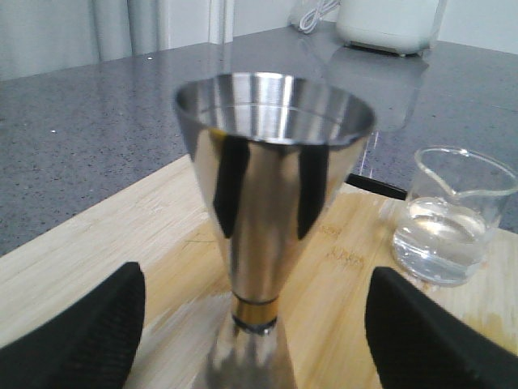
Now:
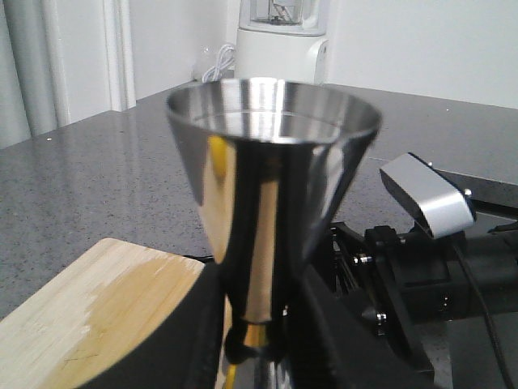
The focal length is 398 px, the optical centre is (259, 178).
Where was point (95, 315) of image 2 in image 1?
hidden
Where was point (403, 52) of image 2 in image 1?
out of view
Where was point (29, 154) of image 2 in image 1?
[131, 68]
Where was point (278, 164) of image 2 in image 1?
moved
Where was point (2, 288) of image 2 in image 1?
[110, 172]
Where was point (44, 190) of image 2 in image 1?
[147, 97]
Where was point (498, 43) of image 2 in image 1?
out of view
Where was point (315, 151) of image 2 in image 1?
moved
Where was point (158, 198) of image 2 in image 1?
hidden
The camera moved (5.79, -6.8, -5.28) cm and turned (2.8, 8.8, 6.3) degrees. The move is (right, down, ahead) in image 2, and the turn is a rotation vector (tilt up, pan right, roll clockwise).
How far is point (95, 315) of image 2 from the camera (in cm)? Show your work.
Match in image 1: hidden, so can't triangulate
Estimated depth ≈ 30.2 cm
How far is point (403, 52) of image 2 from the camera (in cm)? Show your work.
Match in image 1: out of view, so can't triangulate
Estimated depth ≈ 111.7 cm
